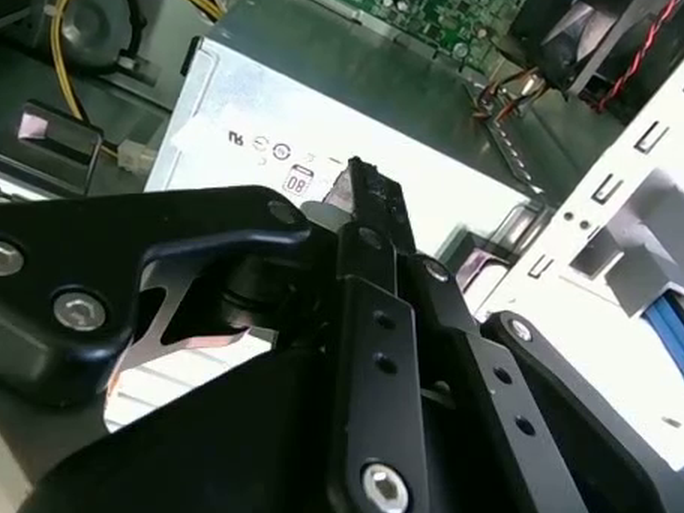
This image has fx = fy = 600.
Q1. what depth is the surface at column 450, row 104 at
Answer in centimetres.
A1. ~28.3 centimetres.

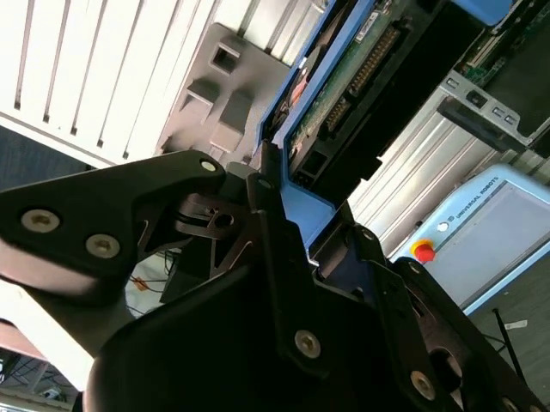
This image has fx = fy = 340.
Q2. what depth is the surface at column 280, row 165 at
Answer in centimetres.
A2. ~14.2 centimetres.

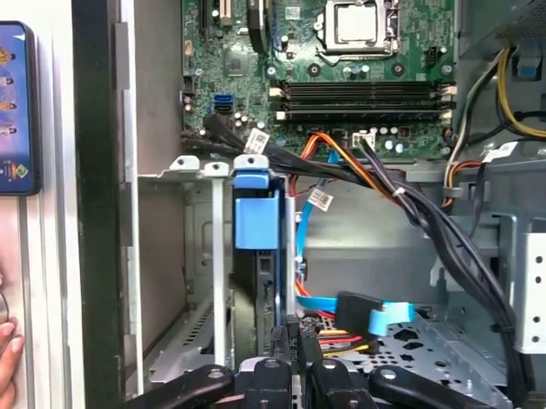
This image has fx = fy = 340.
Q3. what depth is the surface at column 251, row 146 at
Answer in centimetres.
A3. ~24.2 centimetres.

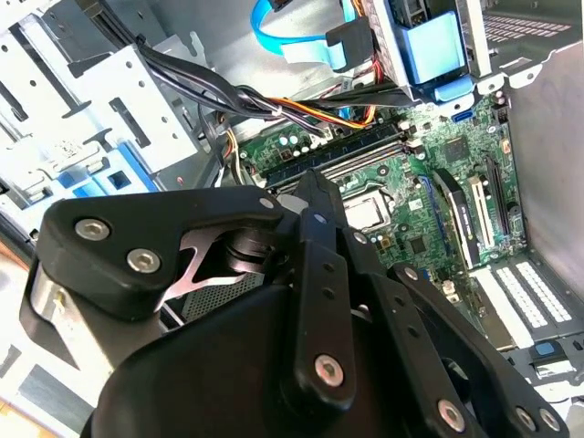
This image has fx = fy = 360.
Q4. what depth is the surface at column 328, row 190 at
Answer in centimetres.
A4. ~15.1 centimetres.

